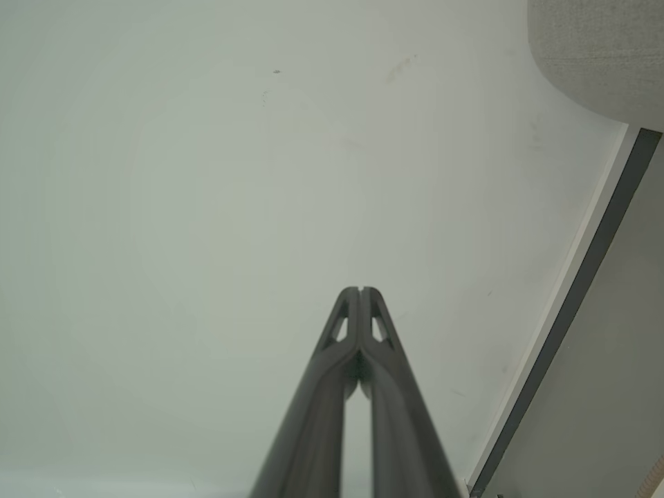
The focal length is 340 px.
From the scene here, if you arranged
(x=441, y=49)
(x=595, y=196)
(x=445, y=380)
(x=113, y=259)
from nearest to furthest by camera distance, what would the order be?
(x=441, y=49) → (x=595, y=196) → (x=113, y=259) → (x=445, y=380)

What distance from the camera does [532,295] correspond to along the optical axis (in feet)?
2.038

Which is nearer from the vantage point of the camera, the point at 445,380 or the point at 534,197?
the point at 534,197

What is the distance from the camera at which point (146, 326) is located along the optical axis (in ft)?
2.198

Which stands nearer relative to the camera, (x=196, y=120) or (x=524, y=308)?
(x=196, y=120)

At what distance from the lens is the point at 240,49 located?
471mm

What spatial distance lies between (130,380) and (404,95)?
0.775 meters

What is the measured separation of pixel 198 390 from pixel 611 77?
2.770ft

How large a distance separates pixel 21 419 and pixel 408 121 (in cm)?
106.4

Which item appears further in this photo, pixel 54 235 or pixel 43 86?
pixel 54 235

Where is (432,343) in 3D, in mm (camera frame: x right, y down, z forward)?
(207, 198, 674)

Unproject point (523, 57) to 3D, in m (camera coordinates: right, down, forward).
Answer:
(0.266, -0.269, 0.457)

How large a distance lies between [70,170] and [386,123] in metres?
0.484

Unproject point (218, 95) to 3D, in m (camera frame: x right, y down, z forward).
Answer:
(-0.158, -0.213, 0.496)

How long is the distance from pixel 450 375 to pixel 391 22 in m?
0.661

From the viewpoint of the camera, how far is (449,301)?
62.9 centimetres

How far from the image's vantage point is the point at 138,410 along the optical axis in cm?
77.1

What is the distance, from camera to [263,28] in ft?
1.510

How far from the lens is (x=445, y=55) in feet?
1.518

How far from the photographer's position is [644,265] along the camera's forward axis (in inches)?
19.42

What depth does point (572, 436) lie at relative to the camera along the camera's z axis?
59.6 centimetres

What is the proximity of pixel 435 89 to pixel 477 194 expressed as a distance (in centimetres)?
17.6

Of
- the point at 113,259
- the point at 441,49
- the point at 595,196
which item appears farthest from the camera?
the point at 113,259
